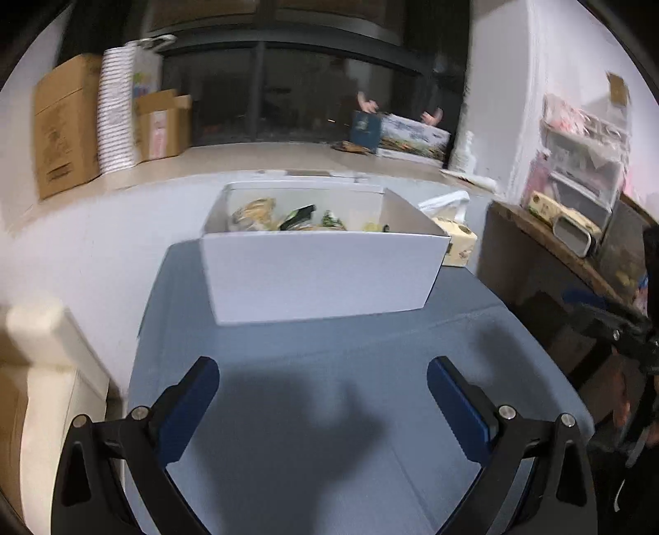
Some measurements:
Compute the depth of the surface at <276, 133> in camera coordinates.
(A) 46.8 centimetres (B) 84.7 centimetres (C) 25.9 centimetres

(B)

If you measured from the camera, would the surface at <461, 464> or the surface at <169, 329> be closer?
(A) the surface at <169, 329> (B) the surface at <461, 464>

(B)

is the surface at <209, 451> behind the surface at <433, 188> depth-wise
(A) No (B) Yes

(A)

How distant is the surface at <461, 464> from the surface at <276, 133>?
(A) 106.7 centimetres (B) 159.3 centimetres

(A)

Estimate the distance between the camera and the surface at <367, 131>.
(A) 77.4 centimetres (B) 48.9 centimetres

(A)

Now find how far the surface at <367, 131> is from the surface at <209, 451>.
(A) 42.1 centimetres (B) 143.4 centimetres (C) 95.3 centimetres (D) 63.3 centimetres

(C)

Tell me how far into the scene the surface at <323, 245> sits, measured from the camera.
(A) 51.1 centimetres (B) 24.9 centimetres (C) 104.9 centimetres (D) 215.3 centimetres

(B)

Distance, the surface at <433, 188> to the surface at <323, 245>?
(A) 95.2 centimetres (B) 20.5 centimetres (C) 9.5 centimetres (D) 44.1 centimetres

(D)

